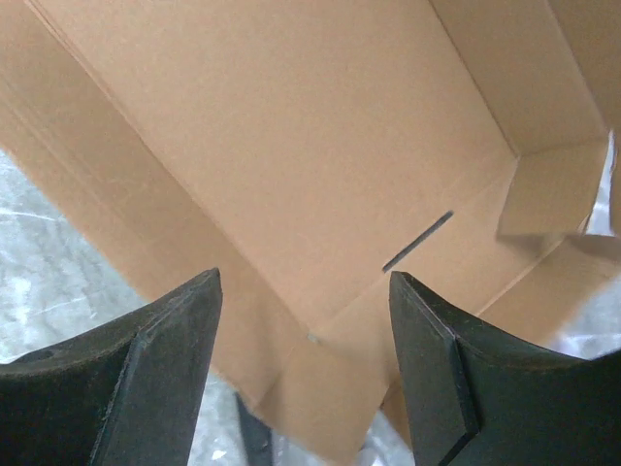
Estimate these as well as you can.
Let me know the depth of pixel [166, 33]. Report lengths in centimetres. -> I'd estimate 22.3 cm.
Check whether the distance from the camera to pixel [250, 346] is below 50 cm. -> yes
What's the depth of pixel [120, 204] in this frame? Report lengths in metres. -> Estimated at 0.208 m.
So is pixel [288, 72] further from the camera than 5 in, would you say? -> yes
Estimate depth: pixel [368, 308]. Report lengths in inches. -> Pixel [368, 308] sits about 10.8 in away.
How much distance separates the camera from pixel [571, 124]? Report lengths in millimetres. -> It's about 236 mm away.
